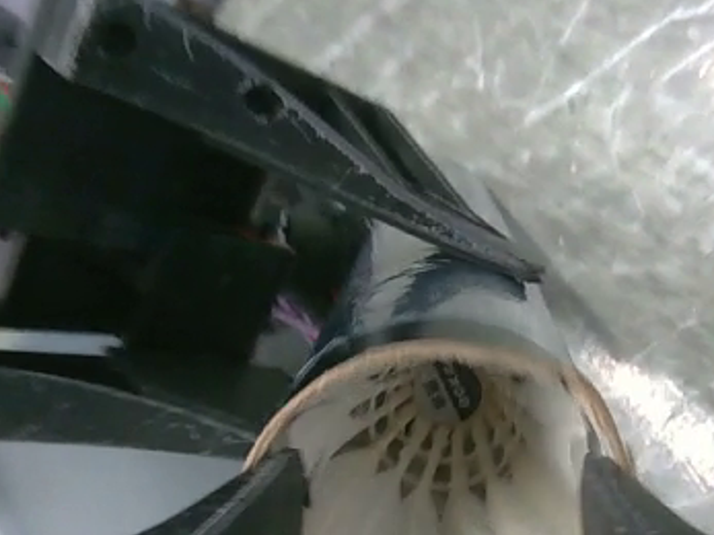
**In this image, how far are the gripper's fingertips from the white shuttlecock at pixel (441, 451) in cm? Leave out the unit.**
2.6

